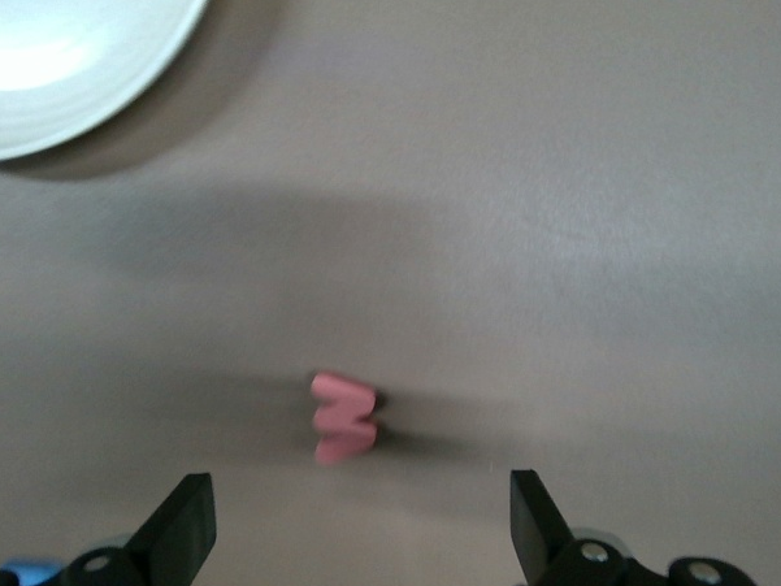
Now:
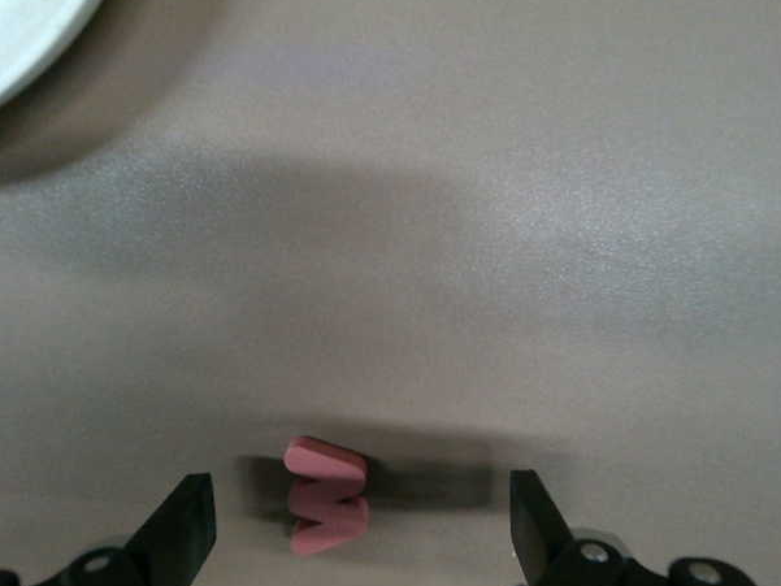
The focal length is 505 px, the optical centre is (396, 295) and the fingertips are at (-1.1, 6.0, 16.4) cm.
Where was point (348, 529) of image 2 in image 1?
[361, 441]
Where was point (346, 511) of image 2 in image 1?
[359, 427]
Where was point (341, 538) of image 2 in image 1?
[355, 448]
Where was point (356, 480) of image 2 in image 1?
[367, 404]
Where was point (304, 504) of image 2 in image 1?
[325, 423]
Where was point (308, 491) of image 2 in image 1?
[328, 414]
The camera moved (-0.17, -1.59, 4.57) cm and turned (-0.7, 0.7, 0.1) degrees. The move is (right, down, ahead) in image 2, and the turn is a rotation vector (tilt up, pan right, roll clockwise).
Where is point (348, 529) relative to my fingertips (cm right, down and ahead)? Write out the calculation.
Match in image 1: (361, 441)
Lens distortion: small
Corrected for the turn = (361, 441) rotated by (0.7, -0.7, -0.1) degrees = (355, 435)
Disparity in y = 435 - 529 = -94 px
Pixels from centre = 435 - 295 = 140 px
Depth = (focal length * move down - pixels from centre * move ahead) / disparity = (505 * (-1.59) - 140 * 4.57) / (-94) = (-802.95 - 639.8) / (-94) = -1442.75 / (-94) = 15.3 cm
Right of the camera = (x - centre x) * depth / focal length = (348 - 396) * 15.3 / 505 = -1.5 cm
Down from the camera = (y - centre y) * depth / focal length = (529 - 295) * 15.3 / 505 = 7.1 cm
Offset = (right, down, depth) - fingertips = (-1.5, 7.1, 15.3) - (-1.1, 6.0, 16.4) = (-0.4, 1.1, -1.1) cm
Is that point where the fingertips would close? maybe
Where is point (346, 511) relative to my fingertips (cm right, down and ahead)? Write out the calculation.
Match in image 1: (359, 427)
Lens distortion: small
Corrected for the turn = (359, 427) rotated by (0.7, -0.7, -0.1) degrees = (353, 421)
Disparity in y = 421 - 511 = -90 px
Pixels from centre = 421 - 295 = 126 px
Depth = (focal length * move down - pixels from centre * move ahead) / disparity = (505 * (-1.59) - 126 * 4.57) / (-90) = (-802.95 - 575.82) / (-90) = -1378.77 / (-90) = 15.3 cm
Right of the camera = (x - centre x) * depth / focal length = (346 - 396) * 15.3 / 505 = -1.5 cm
Down from the camera = (y - centre y) * depth / focal length = (511 - 295) * 15.3 / 505 = 6.5 cm
Offset = (right, down, depth) - fingertips = (-1.5, 6.5, 15.3) - (-1.1, 6.0, 16.4) = (-0.4, 0.5, -1.1) cm
Is that point where the fingertips would close? yes
